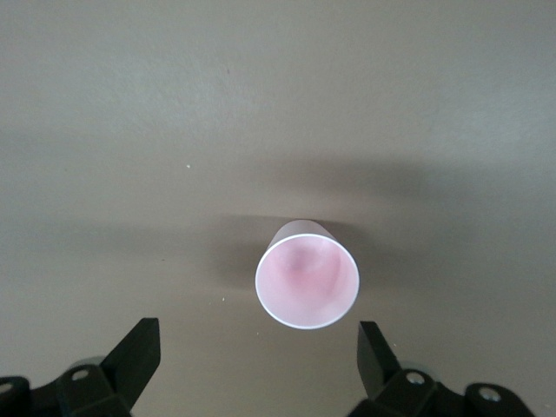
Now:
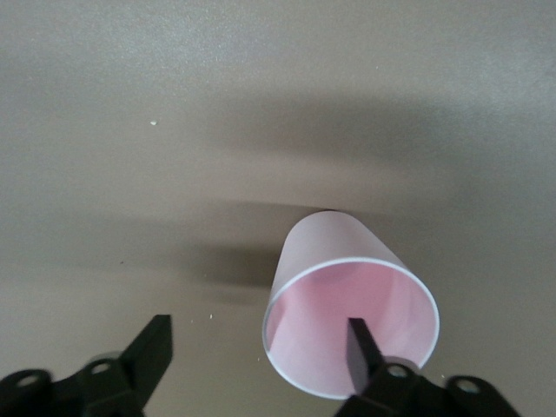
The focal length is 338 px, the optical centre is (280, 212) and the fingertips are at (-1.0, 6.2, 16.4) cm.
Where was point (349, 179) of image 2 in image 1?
[335, 201]
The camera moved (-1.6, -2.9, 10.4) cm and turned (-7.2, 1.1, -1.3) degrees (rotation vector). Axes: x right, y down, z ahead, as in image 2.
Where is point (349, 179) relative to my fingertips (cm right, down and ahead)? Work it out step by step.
Same point in image 1: (335, 201)
Lens distortion: small
Without the rotation = (335, 201) rotated by (7.2, -1.1, 1.3) degrees = (330, 159)
Shift in y = 159 − 179 = -20 px
Pixels from centre = 159 − 212 = -53 px
Depth = (focal length × move down − pixels from centre × move ahead) ÷ shift = (338 × (-2.9) − (-53) × 10.4) ÷ (-20) = (-980.2 − (-551.2)) ÷ (-20) = -429 ÷ (-20) = 21.4 cm
Right of the camera = (x − centre x) × depth ÷ focal length = (349 − 280) × 21.4 ÷ 338 = 4.4 cm
Down from the camera = (y − centre y) × depth ÷ focal length = (179 − 212) × 21.4 ÷ 338 = -2.1 cm
Offset = (right, down, depth) − fingertips = (4.4, -2.1, 21.4) − (-1.0, 6.2, 16.4) = (5.4, -8.3, 5.0) cm
Is that point where the fingertips would close? no
